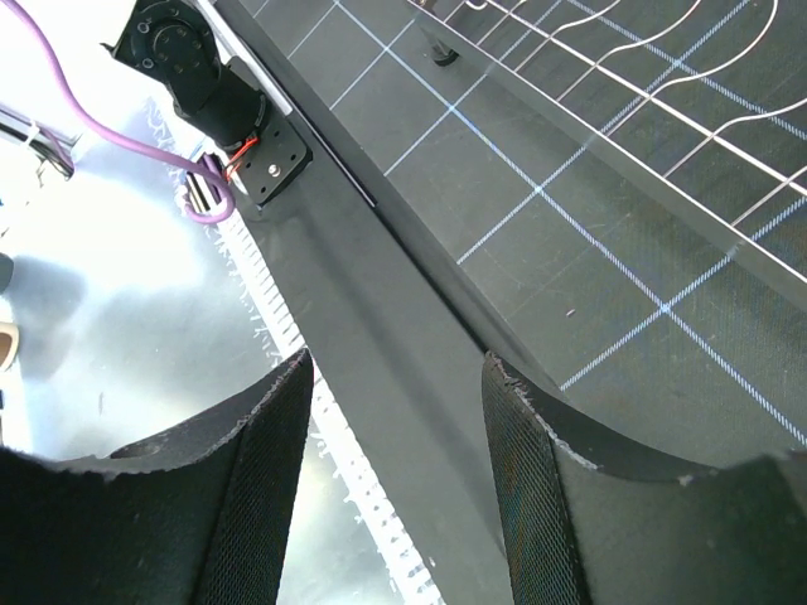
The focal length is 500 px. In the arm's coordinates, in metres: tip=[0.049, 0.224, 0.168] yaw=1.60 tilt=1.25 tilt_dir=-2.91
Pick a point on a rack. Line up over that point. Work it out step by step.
Rack: at (497, 34)
Spot straight below the gripper: (544, 409)
Error right in the image: about -0.011 m
Error up in the image: about 0.278 m
Image right, in the arm's axes = (cos(yaw), sin(yaw)) = (cos(1.60), sin(1.60)) = (-0.029, 1.000)
Image up, in the arm's axes = (-sin(yaw), cos(yaw)) = (-1.000, -0.029)
Move = error right * image right + error up * image up = -0.011 * (-0.029, 1.000) + 0.278 * (-1.000, -0.029) = (-0.278, -0.019) m
New position = tip + move = (0.049, 0.224) + (-0.278, -0.019) = (-0.229, 0.205) m
Distance to move = sqrt((-0.278)^2 + (-0.019)^2) = 0.279 m
Lined up before the move (within 0.02 m)? 0.279 >= 0.02, so no
